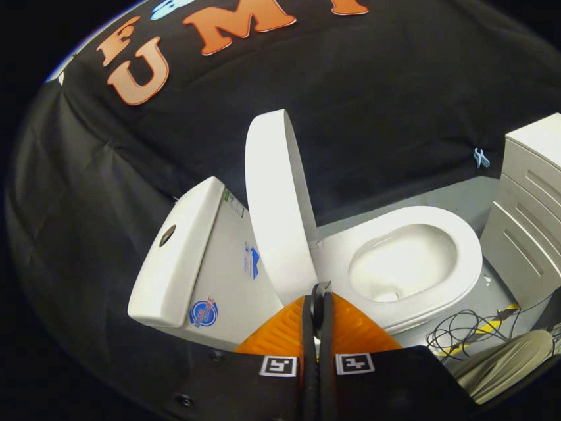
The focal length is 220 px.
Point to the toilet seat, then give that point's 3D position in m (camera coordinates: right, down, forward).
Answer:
[463, 256], at (0.395, 0.118, 0.337)

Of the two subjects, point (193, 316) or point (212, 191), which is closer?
point (193, 316)

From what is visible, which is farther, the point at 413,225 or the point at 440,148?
the point at 440,148

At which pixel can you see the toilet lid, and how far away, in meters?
(277, 204), 0.142 meters

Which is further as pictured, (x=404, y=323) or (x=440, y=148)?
(x=440, y=148)

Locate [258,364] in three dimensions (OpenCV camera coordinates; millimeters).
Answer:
(-12, 67, 62)

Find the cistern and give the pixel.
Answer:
(179, 256)

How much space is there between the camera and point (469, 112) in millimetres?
664

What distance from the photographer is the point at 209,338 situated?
9.63 inches

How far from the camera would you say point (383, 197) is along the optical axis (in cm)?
112.0

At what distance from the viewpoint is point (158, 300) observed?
0.730 feet

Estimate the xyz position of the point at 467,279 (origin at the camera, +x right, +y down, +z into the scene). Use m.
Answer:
(0.372, 0.165, 0.292)

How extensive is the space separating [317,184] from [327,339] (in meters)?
1.03

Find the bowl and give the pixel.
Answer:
[402,260]

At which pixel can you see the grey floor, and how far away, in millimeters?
(463, 197), 867 millimeters

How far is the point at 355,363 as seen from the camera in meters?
0.06

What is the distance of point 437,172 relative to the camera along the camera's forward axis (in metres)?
0.97

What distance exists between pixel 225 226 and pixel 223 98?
63.3 centimetres

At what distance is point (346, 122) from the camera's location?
0.81 metres

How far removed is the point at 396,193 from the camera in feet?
3.56

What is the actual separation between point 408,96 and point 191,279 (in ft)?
3.41

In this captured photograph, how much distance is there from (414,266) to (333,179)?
688 millimetres

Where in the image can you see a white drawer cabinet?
(548, 217)
